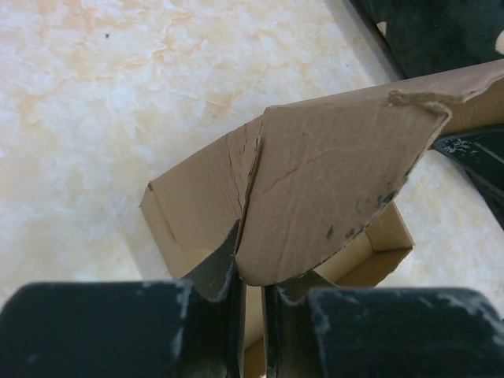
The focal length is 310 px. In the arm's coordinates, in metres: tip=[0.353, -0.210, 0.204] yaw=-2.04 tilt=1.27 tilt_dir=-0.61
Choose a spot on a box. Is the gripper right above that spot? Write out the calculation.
Box: at (310, 175)
Spot straight below the gripper: (257, 229)
Error right in the picture ~ -0.011 m (measured in the arm's xy plane; from this camera angle, the point appears right of the landing spot)
Error up in the picture ~ 0.000 m
Picture right, in the arm's axes = (cos(yaw), sin(yaw)) = (cos(-2.04), sin(-2.04)) = (-0.452, -0.892)
Picture up, in the arm's axes = (-sin(yaw), cos(yaw)) = (0.892, -0.452)
Move = error right * picture right + error up * picture up = -0.011 * (-0.452, -0.892) + 0.000 * (0.892, -0.452) = (0.005, 0.010) m
Target = tip + move = (0.353, -0.210) + (0.005, 0.010) = (0.358, -0.200) m
Distance to move = sqrt(0.005**2 + 0.010**2) = 0.011 m
Lined up (within 0.02 m)? 0.011 < 0.02, so yes
